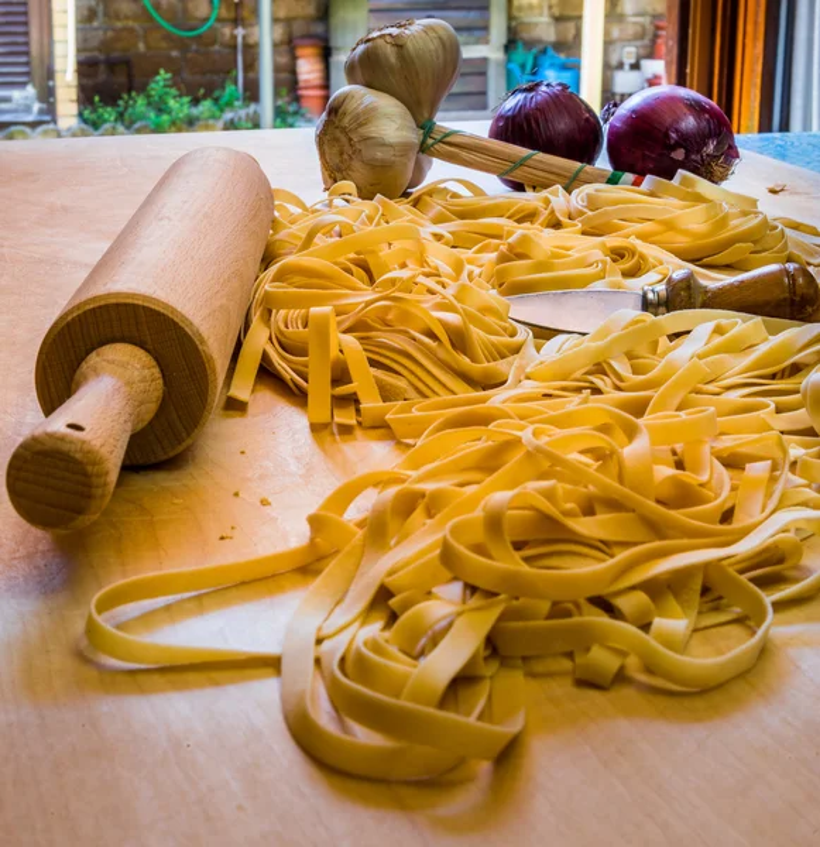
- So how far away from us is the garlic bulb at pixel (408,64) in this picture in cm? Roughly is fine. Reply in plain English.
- Depth: 108 centimetres.
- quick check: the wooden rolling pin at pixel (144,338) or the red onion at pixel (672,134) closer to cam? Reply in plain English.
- It looks like the wooden rolling pin is nearer.
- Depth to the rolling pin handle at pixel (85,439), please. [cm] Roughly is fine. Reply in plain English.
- Around 68 centimetres.
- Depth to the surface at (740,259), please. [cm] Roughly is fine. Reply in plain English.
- It's about 99 centimetres away.
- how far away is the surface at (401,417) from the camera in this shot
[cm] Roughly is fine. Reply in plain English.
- 78 centimetres or so.
